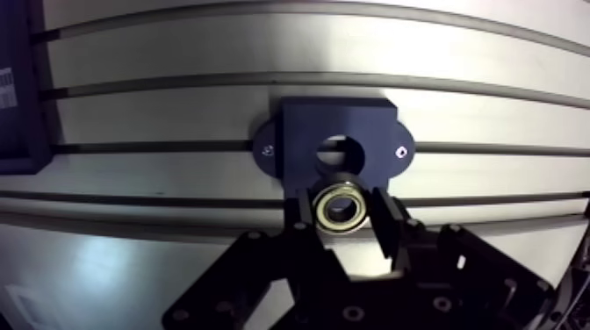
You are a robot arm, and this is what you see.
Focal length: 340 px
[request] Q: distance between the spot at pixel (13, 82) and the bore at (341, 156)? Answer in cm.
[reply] 28.6
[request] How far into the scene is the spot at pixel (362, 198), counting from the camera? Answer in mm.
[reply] 174
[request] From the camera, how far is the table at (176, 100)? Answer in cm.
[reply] 23.3
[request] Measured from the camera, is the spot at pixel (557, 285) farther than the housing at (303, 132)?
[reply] Yes
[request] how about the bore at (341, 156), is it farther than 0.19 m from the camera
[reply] Yes
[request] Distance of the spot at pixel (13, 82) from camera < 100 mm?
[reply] No
